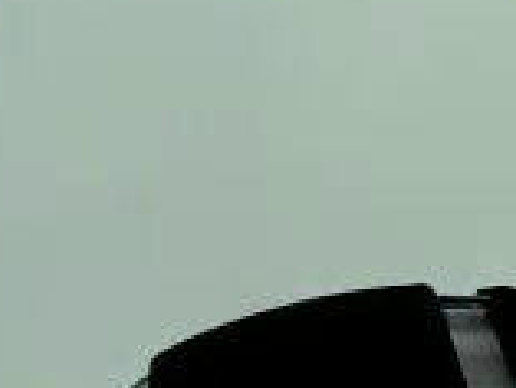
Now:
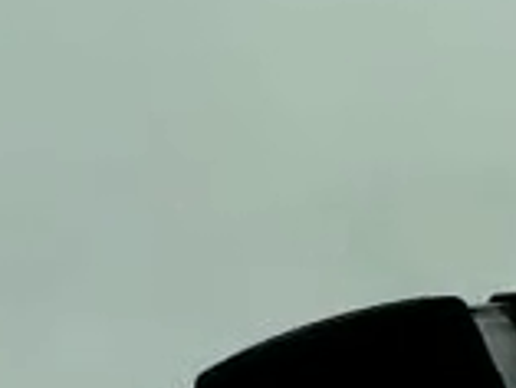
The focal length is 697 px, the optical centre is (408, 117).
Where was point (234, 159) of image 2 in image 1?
[265, 173]
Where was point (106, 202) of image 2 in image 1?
[134, 218]
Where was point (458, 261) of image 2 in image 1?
[501, 259]
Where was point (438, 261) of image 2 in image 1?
[478, 257]
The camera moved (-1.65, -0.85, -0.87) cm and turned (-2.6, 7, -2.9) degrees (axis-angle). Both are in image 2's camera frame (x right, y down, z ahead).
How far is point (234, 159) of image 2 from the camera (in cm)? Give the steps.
Same point in image 1: (265, 173)
Lens distortion: small
With the camera's turn undone = (265, 173) rotated by (2.6, -7, 2.9) degrees = (172, 133)
Disparity in x = 172 - 234 = -62 px
Pixels from centre = 172 - 408 = -236 px
Depth = (focal length × move right - pixels from centre × move ahead) / disparity = (697 × (-1.65) - (-236) × (-0.87)) / (-62) = (-1150.05 - 205.32) / (-62) = -1355.37 / (-62) = 21.9 cm
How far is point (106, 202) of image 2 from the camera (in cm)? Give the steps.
Same point in image 1: (134, 218)
Lens distortion: too large to triangulate
Estimated depth ≈ 19.6 cm
